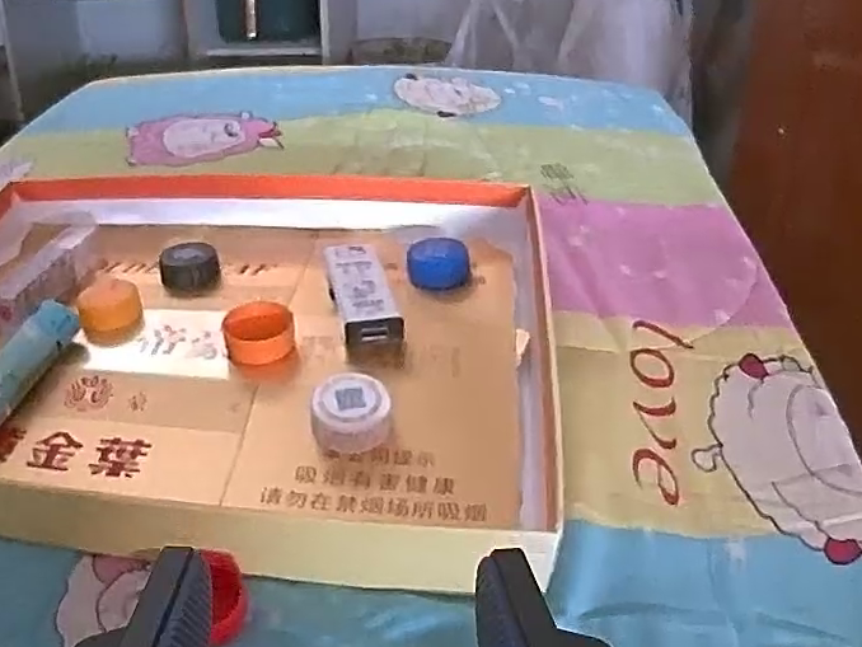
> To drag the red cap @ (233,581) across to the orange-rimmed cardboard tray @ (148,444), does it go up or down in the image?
Up
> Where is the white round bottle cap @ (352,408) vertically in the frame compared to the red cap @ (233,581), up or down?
Up
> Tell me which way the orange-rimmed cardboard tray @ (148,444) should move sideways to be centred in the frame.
Right
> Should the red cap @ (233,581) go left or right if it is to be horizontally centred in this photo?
Right
